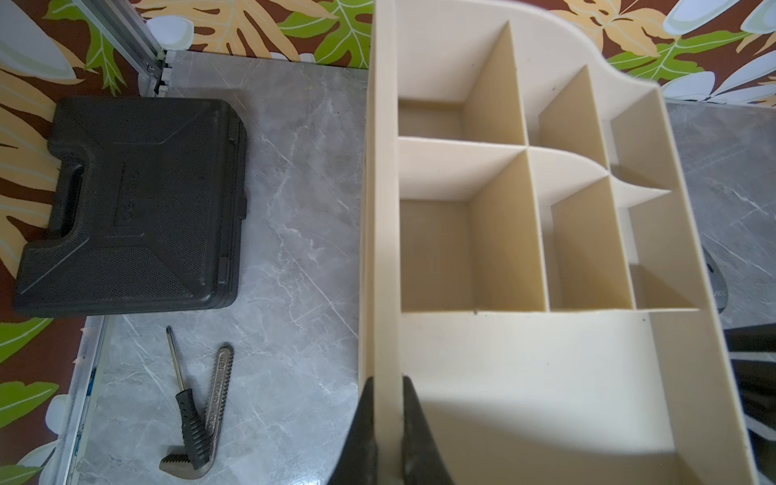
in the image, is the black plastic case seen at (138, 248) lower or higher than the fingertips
Higher
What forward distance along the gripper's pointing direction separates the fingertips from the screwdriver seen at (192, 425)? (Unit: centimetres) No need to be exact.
11
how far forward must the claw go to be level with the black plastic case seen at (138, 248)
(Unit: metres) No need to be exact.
0.18
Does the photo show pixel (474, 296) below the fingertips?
No
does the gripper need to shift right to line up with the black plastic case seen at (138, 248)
No
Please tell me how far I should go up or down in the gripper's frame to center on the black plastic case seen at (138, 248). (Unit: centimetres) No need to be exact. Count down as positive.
4
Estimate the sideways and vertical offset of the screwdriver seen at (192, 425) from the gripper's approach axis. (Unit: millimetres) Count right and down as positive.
(-204, 205)
